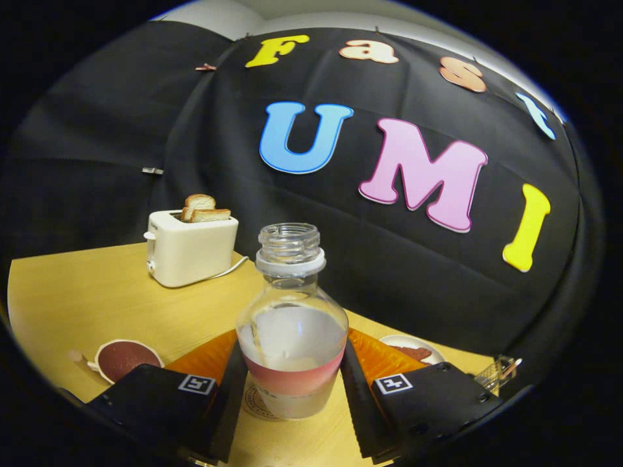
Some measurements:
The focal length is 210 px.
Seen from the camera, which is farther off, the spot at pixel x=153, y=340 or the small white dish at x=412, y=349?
small white dish at x=412, y=349
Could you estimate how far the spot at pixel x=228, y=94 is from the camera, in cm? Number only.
70.8
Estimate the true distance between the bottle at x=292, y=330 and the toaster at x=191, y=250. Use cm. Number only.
37.5
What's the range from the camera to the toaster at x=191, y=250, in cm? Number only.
38.3
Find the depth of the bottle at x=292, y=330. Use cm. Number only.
9.0
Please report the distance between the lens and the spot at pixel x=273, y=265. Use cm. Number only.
8.9
